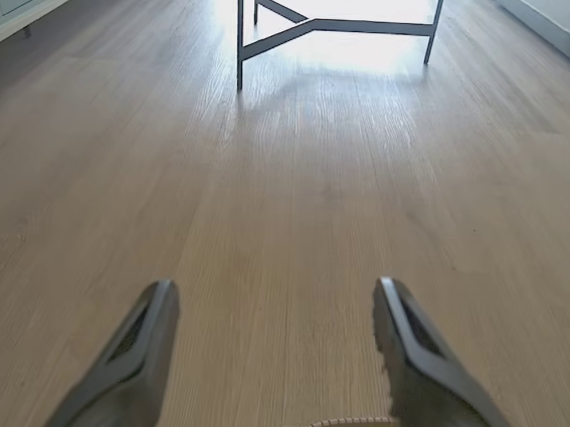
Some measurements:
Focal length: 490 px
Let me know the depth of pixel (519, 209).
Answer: Approximately 1006 millimeters
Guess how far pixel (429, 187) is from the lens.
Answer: Approximately 1055 millimeters
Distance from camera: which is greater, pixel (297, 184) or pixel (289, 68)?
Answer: Pixel (289, 68)
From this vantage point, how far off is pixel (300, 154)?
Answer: Approximately 1148 millimeters
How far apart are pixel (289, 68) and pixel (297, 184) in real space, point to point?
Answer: Approximately 671 millimeters
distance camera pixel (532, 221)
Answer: Approximately 972 millimeters
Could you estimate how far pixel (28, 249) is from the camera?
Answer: Approximately 843 millimeters
